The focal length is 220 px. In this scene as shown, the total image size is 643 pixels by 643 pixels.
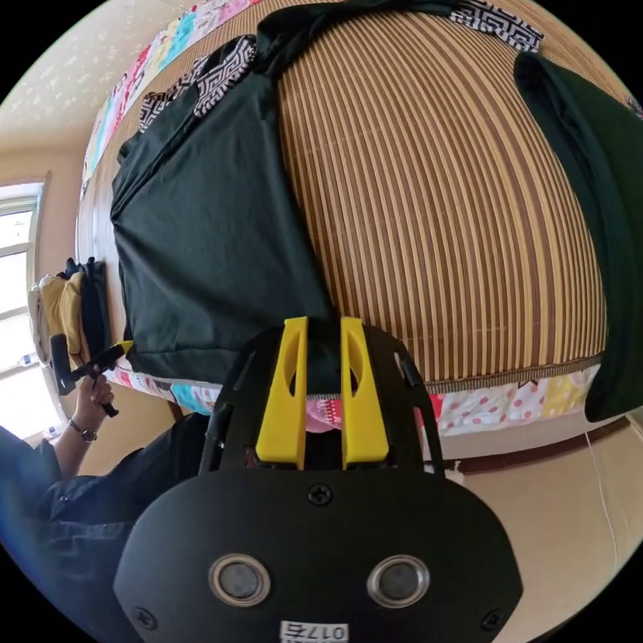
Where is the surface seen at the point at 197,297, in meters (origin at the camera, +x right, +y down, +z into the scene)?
(-0.144, -0.028, 0.229)

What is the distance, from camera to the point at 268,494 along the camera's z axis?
4.2 centimetres

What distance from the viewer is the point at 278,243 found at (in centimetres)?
19.0

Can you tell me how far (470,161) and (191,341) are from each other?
0.354m

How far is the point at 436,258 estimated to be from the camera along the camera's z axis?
154 mm

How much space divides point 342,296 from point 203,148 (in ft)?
0.850

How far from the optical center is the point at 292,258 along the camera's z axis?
0.603ft

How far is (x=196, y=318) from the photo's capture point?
0.236 metres

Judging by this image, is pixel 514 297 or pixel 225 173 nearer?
pixel 514 297

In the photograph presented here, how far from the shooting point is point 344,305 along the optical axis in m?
0.186

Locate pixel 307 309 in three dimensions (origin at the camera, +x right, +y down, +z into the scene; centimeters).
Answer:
(-1.2, -1.0, 18.6)

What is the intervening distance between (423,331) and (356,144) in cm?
17.5

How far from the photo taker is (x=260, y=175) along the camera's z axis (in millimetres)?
183

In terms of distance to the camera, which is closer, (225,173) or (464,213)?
(464,213)

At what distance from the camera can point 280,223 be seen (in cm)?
18.4

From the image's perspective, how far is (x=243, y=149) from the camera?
183 millimetres

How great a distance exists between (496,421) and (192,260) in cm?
38.3

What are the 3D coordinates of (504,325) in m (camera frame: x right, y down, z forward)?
(0.151, 0.003, 0.142)

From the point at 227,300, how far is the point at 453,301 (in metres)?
0.215

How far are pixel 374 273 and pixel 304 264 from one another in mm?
60

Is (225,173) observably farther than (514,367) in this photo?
Yes
